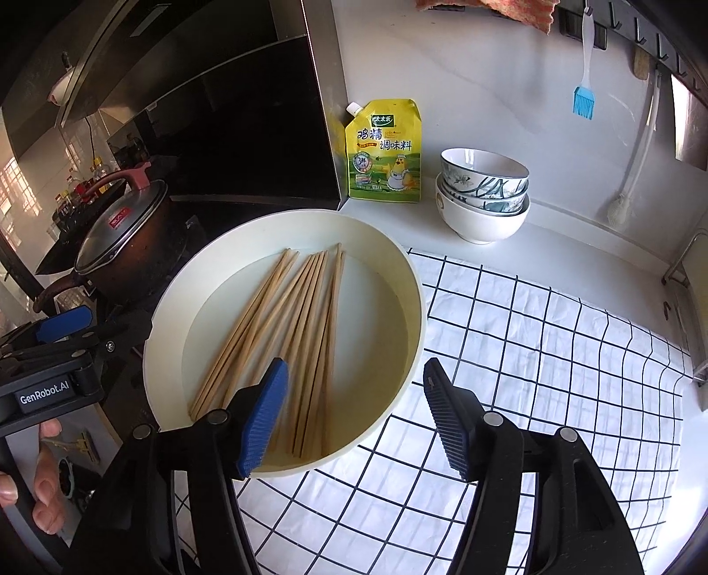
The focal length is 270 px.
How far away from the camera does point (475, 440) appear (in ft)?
0.218

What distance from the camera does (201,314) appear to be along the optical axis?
0.307 meters

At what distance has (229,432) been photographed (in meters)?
0.068

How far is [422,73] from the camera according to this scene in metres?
0.273

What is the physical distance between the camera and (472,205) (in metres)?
0.285

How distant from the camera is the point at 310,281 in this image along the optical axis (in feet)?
1.017

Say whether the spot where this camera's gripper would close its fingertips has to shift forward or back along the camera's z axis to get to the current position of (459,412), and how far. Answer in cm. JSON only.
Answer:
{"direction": "back", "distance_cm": 5.3}

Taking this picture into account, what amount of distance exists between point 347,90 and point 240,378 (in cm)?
43.2

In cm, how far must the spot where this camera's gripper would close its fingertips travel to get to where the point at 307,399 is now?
12.2

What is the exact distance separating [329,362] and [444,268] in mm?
176

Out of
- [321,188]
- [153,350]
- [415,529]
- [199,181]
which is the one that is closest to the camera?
[415,529]

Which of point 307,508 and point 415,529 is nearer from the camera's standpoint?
point 415,529

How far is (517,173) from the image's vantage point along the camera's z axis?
277 mm

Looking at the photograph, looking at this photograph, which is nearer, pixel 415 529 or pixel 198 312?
pixel 415 529

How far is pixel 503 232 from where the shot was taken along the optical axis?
29.8 cm

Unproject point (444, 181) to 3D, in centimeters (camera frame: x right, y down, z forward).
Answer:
(11.4, -15.3, 30.9)

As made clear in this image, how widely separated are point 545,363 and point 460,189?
220mm

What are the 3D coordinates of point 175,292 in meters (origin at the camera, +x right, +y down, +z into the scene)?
(-0.214, -0.011, 0.272)

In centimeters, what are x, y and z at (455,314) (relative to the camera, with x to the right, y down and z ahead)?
(11.2, 1.4, 28.9)

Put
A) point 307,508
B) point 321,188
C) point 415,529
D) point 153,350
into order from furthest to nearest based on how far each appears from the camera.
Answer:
1. point 321,188
2. point 153,350
3. point 307,508
4. point 415,529

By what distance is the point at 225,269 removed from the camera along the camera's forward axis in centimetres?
32.9

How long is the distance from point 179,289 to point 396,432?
28.8 centimetres

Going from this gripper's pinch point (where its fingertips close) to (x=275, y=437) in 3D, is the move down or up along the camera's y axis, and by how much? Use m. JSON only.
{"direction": "down", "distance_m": 0.084}

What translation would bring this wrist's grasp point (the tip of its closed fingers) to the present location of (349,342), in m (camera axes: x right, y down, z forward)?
(-0.007, 0.003, 0.133)

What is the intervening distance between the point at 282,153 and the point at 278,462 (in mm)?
430

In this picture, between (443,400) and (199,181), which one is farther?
(199,181)

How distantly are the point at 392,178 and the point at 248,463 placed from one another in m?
0.427
